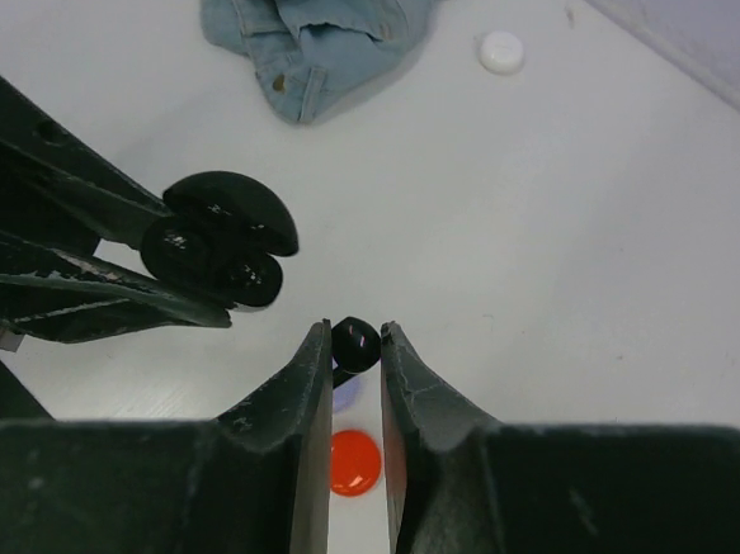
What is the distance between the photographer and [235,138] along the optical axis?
0.474 metres

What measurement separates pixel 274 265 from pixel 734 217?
0.534 metres

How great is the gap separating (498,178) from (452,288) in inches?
5.05

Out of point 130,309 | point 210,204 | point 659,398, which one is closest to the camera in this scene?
point 210,204

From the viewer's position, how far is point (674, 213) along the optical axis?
0.503 metres

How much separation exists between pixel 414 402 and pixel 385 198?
0.397 metres

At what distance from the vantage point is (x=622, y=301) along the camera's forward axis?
1.525 ft

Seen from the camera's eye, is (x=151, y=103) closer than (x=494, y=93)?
Yes

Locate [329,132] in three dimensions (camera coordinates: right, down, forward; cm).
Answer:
(-4.0, -14.3, 48.8)

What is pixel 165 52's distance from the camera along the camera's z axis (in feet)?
1.632

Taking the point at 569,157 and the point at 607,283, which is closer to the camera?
the point at 607,283

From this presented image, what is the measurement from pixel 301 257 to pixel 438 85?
0.794ft

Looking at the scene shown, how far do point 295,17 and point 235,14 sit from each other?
0.072m

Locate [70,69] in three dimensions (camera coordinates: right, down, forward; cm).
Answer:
(-29.4, -20.4, 47.9)

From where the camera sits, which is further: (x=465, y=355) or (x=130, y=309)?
(x=465, y=355)

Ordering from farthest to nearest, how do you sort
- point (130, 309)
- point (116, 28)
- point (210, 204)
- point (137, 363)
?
point (116, 28), point (137, 363), point (130, 309), point (210, 204)

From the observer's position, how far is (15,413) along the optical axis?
38.0 cm

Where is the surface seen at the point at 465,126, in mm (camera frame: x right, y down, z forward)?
(98, -155, 509)

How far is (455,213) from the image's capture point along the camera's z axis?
0.475m

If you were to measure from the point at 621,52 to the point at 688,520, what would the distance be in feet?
2.154

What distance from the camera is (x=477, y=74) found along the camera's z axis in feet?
1.749

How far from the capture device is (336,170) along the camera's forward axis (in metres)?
0.475

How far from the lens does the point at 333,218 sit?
45.9 cm
